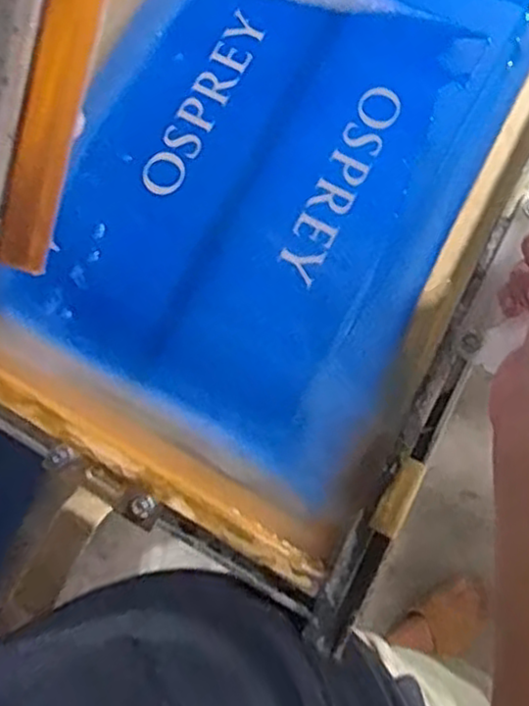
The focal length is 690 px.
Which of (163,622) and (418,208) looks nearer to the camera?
(163,622)

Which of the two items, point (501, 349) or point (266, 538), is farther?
point (266, 538)

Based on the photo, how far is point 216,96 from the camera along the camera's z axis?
507 mm

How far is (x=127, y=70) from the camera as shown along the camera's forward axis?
0.519 m

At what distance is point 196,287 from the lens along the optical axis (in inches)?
20.44

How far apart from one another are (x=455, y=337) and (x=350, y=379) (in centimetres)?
8.0

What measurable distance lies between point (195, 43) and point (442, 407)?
0.324 meters

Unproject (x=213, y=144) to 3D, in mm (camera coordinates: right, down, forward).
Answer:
(-39, -157, 509)

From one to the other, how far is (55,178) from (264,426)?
0.711 feet

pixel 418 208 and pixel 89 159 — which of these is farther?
pixel 89 159

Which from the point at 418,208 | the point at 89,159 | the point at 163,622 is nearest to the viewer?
the point at 163,622

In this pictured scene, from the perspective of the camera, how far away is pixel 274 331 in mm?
503

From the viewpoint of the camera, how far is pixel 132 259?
20.69 inches

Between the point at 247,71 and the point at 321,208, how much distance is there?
12.3 cm

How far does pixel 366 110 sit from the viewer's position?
47.8 centimetres

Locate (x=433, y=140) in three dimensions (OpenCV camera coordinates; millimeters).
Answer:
(122, -152, 470)

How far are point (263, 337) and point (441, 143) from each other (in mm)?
189

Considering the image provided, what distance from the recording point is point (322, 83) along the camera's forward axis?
0.487 m

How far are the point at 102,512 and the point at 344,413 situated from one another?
16.2 cm

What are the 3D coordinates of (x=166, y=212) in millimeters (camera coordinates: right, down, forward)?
(-72, -106, 518)

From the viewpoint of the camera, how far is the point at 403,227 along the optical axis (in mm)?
477

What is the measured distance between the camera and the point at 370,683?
0.504m

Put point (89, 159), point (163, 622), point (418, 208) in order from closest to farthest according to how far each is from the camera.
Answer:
point (163, 622), point (418, 208), point (89, 159)
